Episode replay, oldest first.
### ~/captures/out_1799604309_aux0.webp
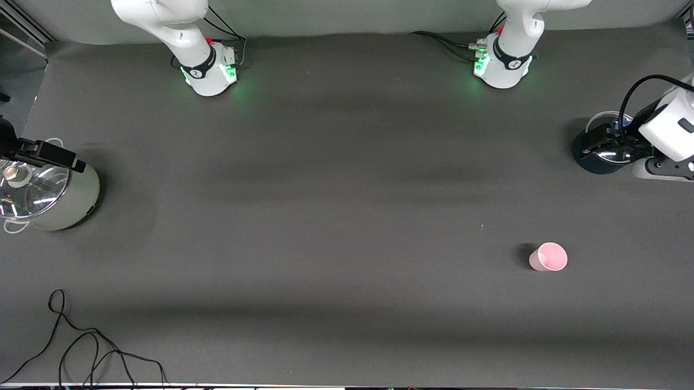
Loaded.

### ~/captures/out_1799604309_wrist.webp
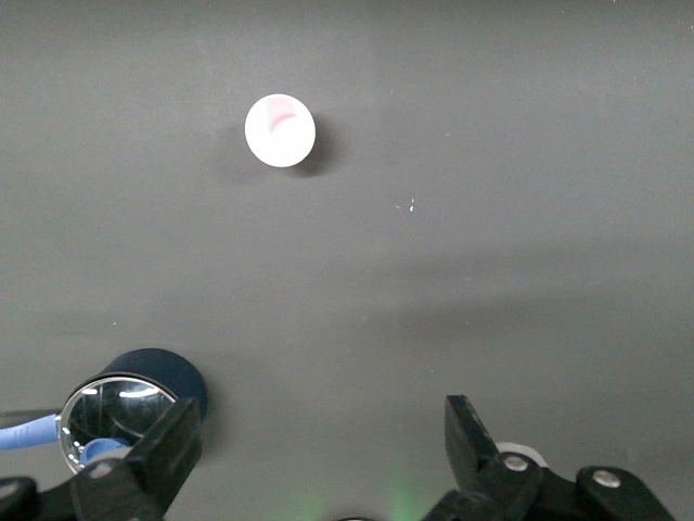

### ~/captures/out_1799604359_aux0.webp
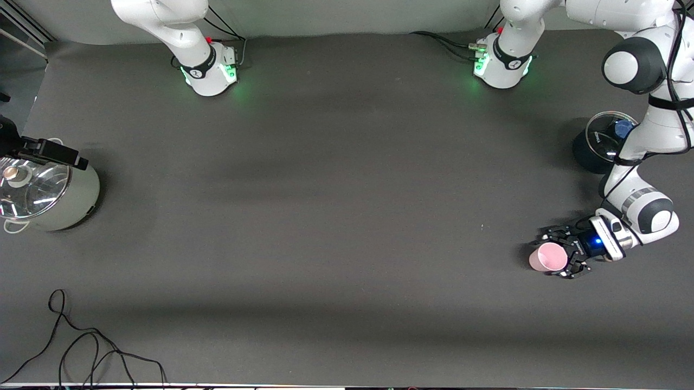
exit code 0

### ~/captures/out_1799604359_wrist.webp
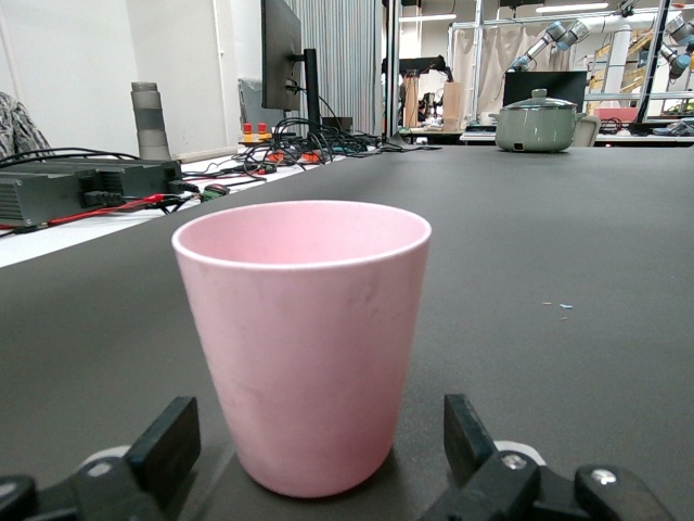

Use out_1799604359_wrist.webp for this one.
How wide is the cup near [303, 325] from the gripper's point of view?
2.4 in
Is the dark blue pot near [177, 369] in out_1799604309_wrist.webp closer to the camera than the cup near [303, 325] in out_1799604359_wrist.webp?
no
